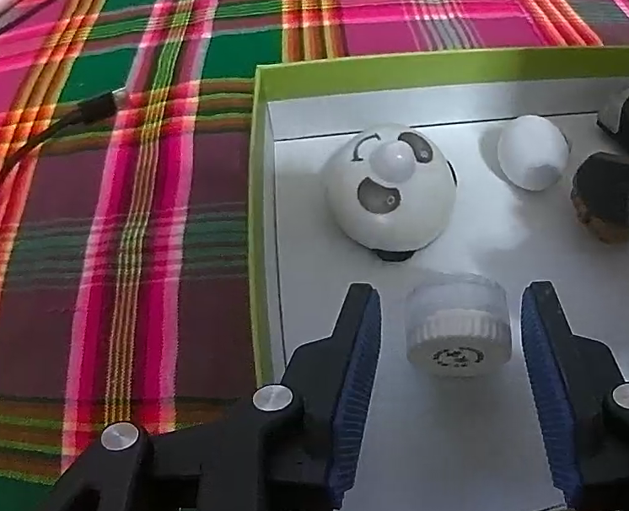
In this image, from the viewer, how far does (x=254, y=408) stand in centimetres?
8.7

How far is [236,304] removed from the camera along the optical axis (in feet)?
0.524

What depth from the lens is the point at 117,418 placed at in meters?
0.143

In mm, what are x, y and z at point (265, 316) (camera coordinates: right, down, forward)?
(-12, 15, 126)

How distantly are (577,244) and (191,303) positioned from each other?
0.127 m

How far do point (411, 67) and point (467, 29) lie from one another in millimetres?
85

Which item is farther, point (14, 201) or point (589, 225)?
point (14, 201)

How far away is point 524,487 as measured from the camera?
0.396 ft

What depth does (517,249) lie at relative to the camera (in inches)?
6.25

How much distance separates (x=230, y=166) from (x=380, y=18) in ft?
0.373

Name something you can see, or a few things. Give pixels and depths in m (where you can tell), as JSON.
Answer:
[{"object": "green-rimmed white tray", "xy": [273, 199]}, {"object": "white knob", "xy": [531, 152], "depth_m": 0.156}, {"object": "trailing cable", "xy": [95, 110]}, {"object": "small white ribbed jar", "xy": [459, 325], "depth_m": 0.120}, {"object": "white panda-face dome", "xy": [388, 185], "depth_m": 0.152}]

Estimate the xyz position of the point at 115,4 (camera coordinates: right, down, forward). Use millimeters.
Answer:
(-126, -138, 267)

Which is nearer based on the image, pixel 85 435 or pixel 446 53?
pixel 85 435

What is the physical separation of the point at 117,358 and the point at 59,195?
3.01 inches

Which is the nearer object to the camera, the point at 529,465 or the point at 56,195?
the point at 529,465

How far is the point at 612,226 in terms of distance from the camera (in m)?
0.147

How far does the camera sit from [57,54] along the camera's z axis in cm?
24.3

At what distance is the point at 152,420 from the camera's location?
143 mm
